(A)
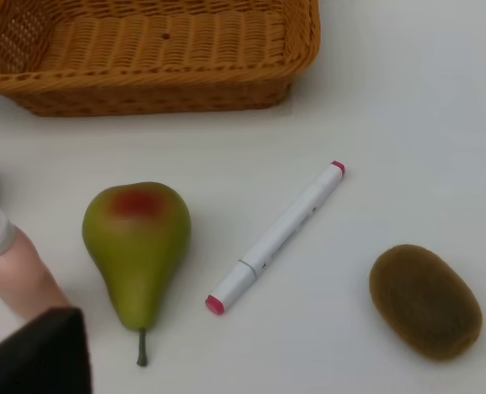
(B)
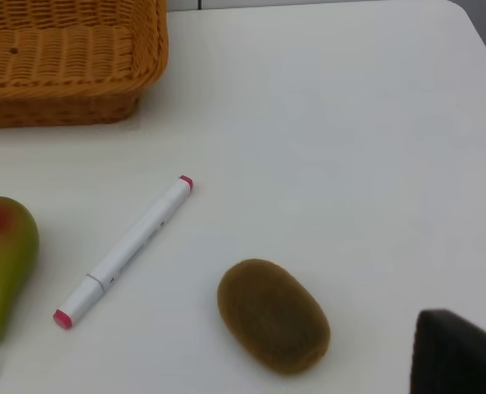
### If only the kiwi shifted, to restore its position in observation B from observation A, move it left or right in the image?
Left.

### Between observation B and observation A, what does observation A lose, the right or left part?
Right.

